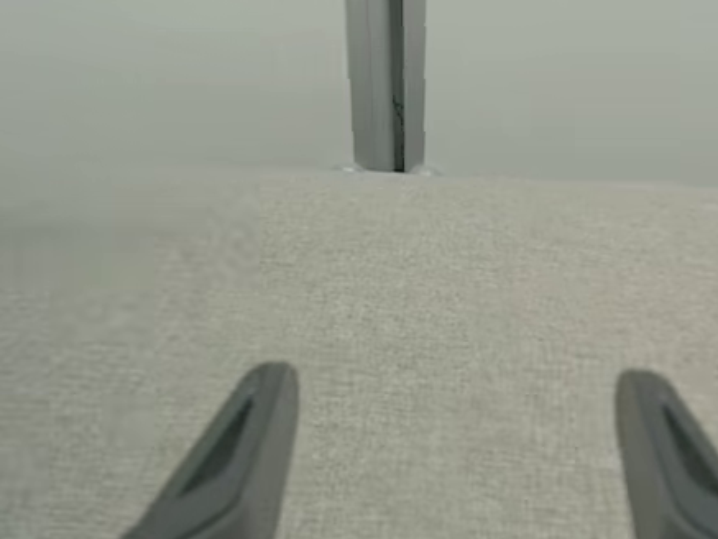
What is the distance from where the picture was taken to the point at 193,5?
70.3cm

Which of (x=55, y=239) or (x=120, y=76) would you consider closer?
(x=55, y=239)

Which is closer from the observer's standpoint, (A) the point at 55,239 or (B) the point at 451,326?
(B) the point at 451,326

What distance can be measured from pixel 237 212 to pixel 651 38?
0.41 metres

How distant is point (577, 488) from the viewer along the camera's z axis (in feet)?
0.69

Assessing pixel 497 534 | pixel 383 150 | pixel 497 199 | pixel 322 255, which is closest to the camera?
pixel 497 534

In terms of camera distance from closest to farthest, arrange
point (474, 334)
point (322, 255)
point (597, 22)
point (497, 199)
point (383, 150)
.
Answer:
point (474, 334) < point (322, 255) < point (497, 199) < point (597, 22) < point (383, 150)

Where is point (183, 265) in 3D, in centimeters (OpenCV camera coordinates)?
(-6.9, -0.1, 33.2)

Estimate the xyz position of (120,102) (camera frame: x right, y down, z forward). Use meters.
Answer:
(-0.207, -0.146, 0.757)

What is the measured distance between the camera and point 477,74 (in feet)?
2.23

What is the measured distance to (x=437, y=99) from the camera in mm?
697

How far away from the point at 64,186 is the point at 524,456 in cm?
27.8

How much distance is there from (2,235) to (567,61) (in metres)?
0.46

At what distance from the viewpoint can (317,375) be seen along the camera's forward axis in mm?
262

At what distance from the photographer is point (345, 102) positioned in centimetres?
71.6

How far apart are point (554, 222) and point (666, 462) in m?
0.29

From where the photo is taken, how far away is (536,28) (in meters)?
0.65

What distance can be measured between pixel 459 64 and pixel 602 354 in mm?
459

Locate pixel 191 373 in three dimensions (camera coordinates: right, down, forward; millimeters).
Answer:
(-53, 34, 266)

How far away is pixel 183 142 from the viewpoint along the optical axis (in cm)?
76.2

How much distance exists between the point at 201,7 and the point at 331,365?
515mm

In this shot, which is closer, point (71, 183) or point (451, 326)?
point (451, 326)

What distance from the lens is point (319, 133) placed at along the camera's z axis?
733mm
